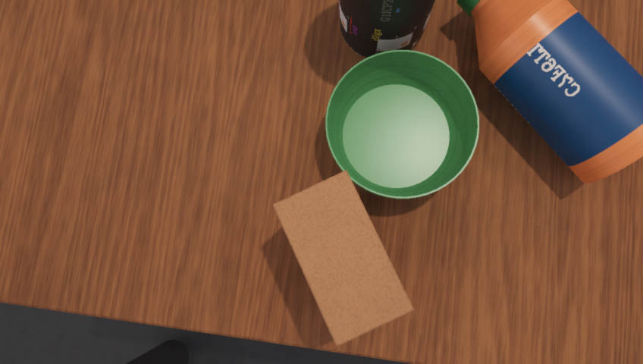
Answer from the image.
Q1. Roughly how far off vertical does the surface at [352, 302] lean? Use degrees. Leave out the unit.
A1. 90

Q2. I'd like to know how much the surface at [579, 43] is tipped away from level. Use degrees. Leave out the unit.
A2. 6

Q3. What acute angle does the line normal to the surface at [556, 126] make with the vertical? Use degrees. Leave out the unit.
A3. 69

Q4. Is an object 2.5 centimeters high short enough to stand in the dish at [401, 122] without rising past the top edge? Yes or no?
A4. Yes

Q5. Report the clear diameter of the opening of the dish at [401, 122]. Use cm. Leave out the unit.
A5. 9.9

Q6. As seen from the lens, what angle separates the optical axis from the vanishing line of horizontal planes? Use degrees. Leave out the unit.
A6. 82

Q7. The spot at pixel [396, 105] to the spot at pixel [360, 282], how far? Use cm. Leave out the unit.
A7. 15.7

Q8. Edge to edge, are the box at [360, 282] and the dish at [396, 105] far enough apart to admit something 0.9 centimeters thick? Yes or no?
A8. No

